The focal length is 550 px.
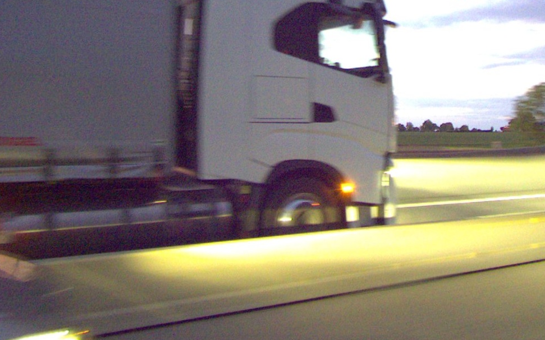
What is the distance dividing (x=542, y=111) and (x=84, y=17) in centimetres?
5038

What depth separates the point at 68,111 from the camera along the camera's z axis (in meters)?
4.90

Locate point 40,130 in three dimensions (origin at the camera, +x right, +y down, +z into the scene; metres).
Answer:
(-1.92, -0.32, 4.79)

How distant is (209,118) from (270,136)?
72cm

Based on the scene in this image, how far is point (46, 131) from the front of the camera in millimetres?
4808

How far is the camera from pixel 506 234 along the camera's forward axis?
5.90m

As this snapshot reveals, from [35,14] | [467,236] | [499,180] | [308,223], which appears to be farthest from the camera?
[499,180]

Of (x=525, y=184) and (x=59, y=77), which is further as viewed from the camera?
(x=525, y=184)

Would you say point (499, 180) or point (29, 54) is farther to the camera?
point (499, 180)

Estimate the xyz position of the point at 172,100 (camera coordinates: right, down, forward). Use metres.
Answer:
(-0.93, -0.63, 5.22)

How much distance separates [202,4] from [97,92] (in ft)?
4.12

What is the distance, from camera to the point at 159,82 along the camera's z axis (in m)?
5.21

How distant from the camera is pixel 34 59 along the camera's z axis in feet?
15.6

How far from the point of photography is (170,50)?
528 cm

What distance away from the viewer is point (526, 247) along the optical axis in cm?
605

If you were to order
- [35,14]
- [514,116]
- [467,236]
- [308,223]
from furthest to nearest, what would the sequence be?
1. [514,116]
2. [308,223]
3. [467,236]
4. [35,14]

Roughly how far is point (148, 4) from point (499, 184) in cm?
1010

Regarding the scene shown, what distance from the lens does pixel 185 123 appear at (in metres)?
5.34

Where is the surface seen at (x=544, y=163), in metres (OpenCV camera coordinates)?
(6.93, -0.13, 13.59)

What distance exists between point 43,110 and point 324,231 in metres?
4.22

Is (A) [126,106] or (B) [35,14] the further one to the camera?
(A) [126,106]

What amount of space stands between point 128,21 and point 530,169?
11.4m

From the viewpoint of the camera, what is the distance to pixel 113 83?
198 inches
